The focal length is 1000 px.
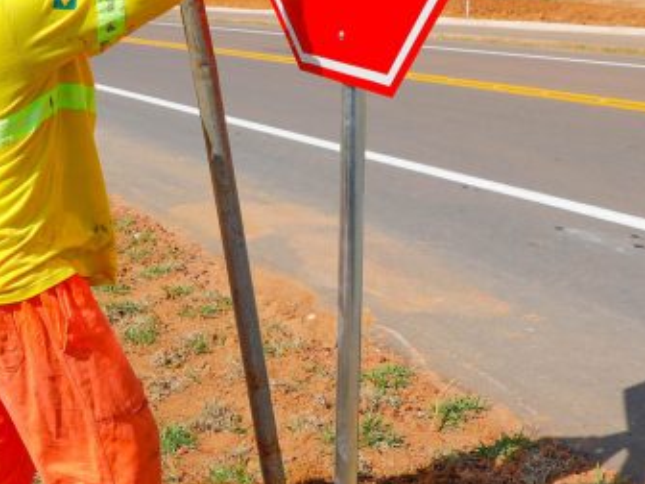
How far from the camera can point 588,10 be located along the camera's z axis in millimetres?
21146

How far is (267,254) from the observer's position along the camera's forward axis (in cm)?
603

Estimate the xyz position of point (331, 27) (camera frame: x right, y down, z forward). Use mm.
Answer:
(18, -467, 2161)

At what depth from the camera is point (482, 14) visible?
22.4 m

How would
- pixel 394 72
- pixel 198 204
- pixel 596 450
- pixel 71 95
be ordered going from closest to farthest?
1. pixel 394 72
2. pixel 71 95
3. pixel 596 450
4. pixel 198 204

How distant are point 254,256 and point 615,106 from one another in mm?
5853

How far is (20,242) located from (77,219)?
0.58 feet

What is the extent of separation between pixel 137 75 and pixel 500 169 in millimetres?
7682

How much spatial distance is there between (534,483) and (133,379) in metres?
1.61

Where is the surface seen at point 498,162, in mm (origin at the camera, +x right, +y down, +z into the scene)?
(1389, -652, 8202)

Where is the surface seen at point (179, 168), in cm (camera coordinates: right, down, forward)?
(-124, -64, 855)

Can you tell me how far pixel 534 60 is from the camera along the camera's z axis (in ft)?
48.9

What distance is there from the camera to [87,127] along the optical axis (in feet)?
7.96

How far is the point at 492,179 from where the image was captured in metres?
7.65

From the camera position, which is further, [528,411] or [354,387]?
[528,411]

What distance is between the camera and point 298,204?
7134 millimetres

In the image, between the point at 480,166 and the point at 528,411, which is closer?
the point at 528,411

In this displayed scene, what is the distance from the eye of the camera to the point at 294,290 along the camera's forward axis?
17.5ft

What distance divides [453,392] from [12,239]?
2.33 metres

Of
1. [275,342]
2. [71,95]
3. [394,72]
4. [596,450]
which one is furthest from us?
[275,342]

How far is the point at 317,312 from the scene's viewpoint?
5.04m

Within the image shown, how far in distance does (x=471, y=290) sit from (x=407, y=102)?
5.83 m

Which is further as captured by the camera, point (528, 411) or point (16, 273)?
point (528, 411)
